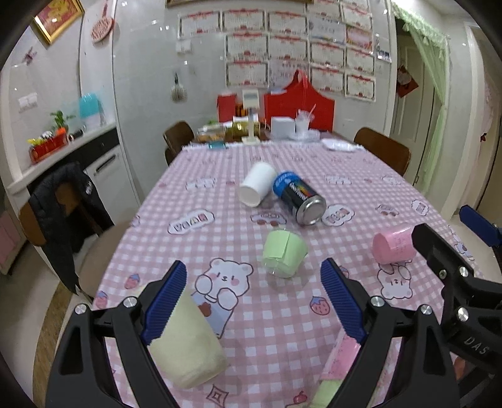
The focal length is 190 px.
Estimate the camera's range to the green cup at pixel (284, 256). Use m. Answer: 0.233 metres
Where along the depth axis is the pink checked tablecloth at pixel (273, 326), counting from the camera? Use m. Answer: 0.203 metres
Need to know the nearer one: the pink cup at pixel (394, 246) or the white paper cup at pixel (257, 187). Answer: the pink cup
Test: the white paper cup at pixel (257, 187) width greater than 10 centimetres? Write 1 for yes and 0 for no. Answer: 0
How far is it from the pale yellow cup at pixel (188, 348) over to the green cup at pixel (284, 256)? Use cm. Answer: 15.4 centimetres
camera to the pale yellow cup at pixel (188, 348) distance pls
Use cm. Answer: 12.7 centimetres
